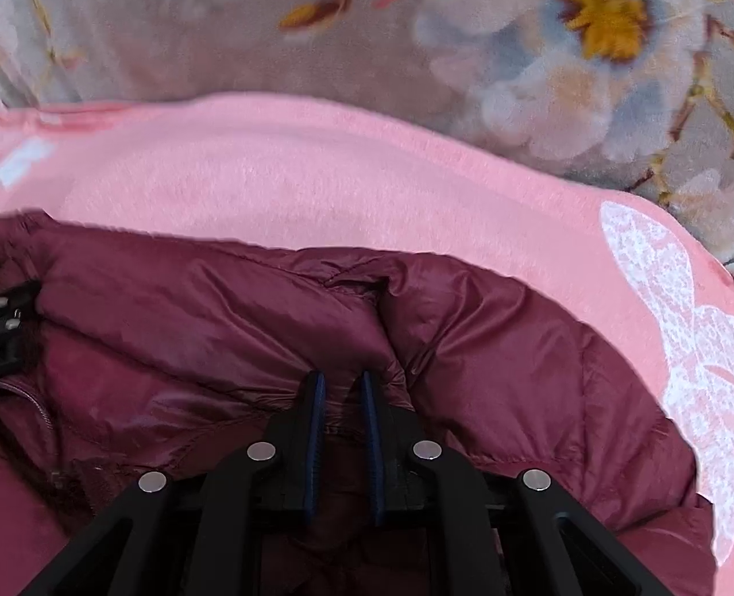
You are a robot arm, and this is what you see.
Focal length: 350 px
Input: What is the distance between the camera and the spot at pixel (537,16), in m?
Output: 0.158
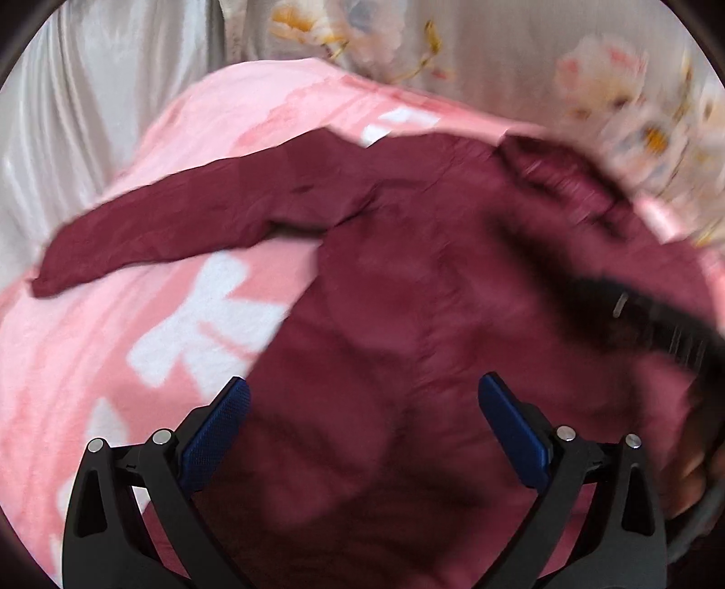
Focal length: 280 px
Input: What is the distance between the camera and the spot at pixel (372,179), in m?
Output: 0.266
